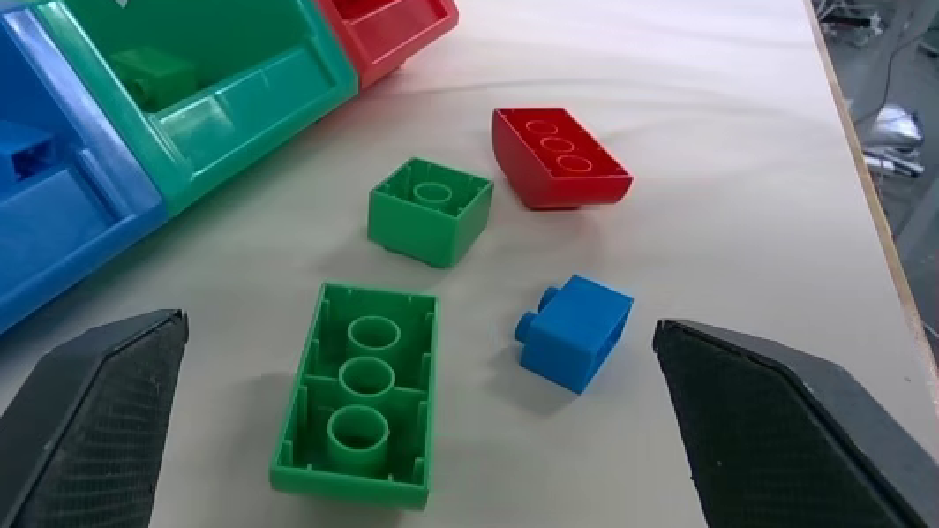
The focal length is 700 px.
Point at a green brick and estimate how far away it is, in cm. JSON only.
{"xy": [357, 442], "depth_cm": 15.1}
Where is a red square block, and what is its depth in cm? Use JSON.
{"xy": [556, 166], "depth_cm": 25.6}
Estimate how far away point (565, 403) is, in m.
0.186
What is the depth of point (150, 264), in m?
0.225
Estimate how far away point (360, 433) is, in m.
0.150
